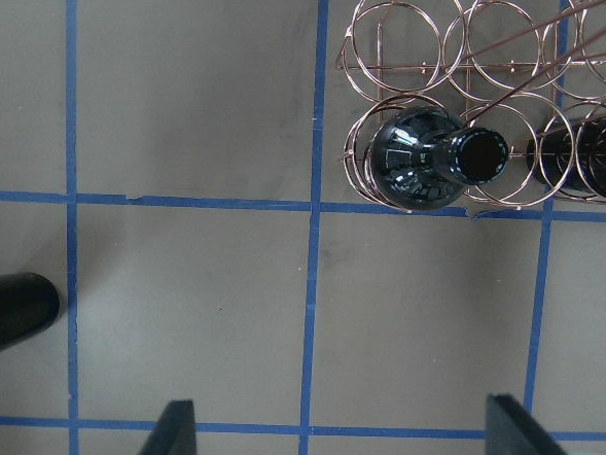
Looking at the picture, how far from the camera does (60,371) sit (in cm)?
49.7

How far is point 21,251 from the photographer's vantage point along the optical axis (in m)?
0.483

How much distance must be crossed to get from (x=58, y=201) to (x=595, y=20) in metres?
0.563

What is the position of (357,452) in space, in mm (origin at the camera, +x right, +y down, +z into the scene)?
(59, 242, 510)

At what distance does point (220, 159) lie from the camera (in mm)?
474

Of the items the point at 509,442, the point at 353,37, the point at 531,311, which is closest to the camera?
the point at 509,442

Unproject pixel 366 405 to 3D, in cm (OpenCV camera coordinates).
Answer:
(6.8, 18.8, 50.4)

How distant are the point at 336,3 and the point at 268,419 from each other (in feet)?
1.406

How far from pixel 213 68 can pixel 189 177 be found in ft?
0.358

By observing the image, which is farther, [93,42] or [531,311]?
[531,311]

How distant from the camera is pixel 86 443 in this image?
1.660 feet

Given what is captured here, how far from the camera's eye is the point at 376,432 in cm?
50.8

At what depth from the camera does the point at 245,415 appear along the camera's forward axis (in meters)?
0.504

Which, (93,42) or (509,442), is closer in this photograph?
(509,442)

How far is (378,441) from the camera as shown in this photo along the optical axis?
508mm

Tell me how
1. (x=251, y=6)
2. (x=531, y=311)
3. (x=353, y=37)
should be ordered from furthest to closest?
(x=531, y=311)
(x=251, y=6)
(x=353, y=37)

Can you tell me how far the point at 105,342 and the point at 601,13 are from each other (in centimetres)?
59.9

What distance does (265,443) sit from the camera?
0.508 metres

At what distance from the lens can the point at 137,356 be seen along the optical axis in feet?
1.628

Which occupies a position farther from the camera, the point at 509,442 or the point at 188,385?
the point at 188,385

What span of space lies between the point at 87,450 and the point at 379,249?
376mm

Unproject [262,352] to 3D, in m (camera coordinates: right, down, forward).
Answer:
(-0.042, 0.131, 0.497)

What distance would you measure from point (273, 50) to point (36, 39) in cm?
22.9
